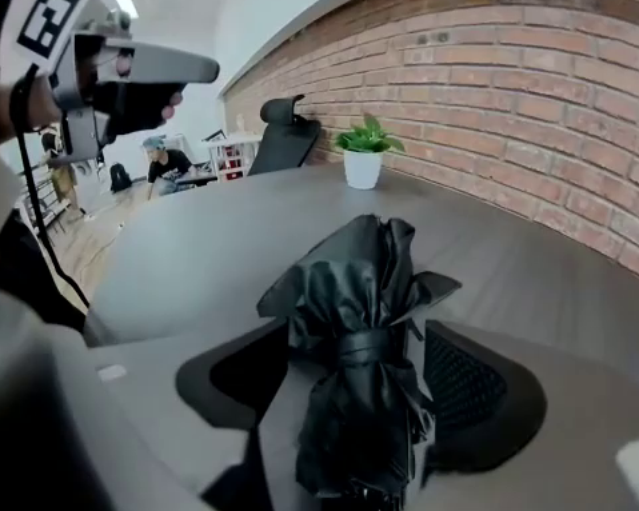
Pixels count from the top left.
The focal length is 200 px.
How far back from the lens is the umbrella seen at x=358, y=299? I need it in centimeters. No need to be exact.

12 cm.

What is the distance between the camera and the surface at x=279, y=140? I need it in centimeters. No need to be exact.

99 cm.

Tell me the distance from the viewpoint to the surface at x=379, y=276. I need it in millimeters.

129 mm.

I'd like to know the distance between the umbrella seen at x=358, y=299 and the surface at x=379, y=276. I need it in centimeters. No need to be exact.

2 cm.

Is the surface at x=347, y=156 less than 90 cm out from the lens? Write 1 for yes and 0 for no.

1

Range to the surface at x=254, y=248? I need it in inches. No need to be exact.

12 in.

